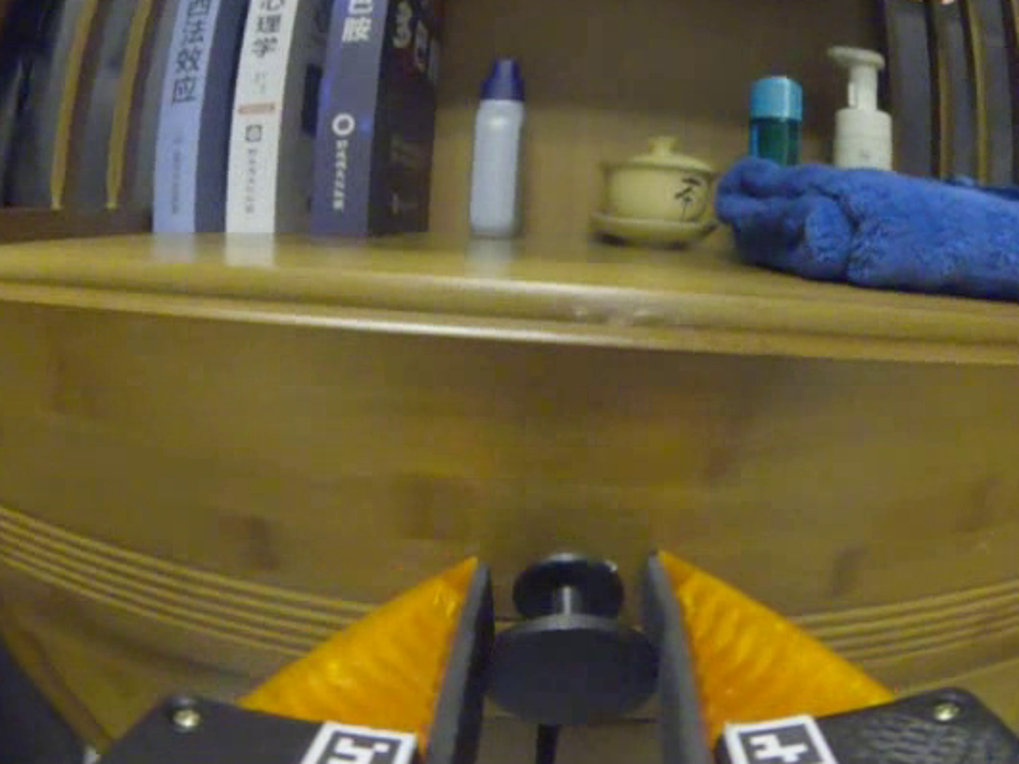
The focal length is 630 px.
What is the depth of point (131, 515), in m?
0.14
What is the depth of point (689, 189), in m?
0.38
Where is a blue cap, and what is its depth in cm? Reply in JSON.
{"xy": [774, 91], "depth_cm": 37.7}
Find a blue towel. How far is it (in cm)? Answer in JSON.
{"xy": [876, 229], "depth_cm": 19.6}
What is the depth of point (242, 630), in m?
0.14
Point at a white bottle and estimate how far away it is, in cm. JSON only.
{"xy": [501, 95], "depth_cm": 38.1}
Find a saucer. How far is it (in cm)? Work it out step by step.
Pixel: (638, 229)
Edges: (593, 227), (706, 233)
Span in the image = √((706 - 593)² + (233 - 227)²) = 113 px
True span ≈ 7.2 cm
Depth = focal length × true span / span in the image = 630 × 7.2 / 113 = 40.1 cm
